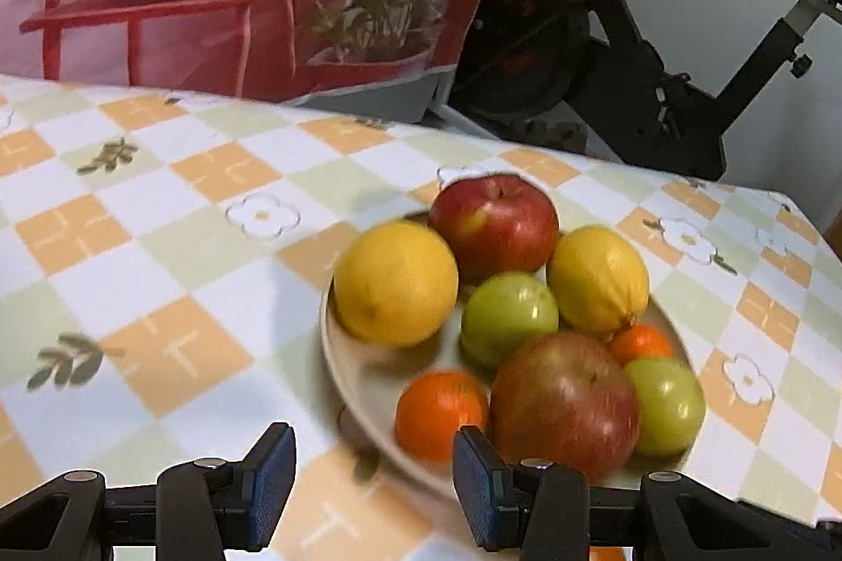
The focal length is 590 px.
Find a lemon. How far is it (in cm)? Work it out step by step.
Pixel: (393, 287)
Endpoints: (395, 221), (395, 347)
Apparent size = 347 - 221 = 126 px
Actual size ~ 5.6 cm
Distance from the camera = focal length * actual size / apparent size = 590 * 5.6 / 126 = 26.2 cm
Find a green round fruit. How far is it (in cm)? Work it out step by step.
Pixel: (512, 308)
Endpoints: (459, 344), (548, 288)
Apparent size = sqrt((548 - 459)**2 + (344 - 288)**2) = 105 px
Actual size ~ 4.9 cm
Distance from the camera = focal length * actual size / apparent size = 590 * 4.9 / 105 = 27.5 cm
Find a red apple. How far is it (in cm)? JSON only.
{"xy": [564, 404], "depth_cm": 20.7}
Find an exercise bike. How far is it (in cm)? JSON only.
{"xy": [530, 55], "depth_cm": 125.0}
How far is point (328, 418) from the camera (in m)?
0.255
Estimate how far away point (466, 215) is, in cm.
28.9
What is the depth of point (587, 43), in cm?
116.3
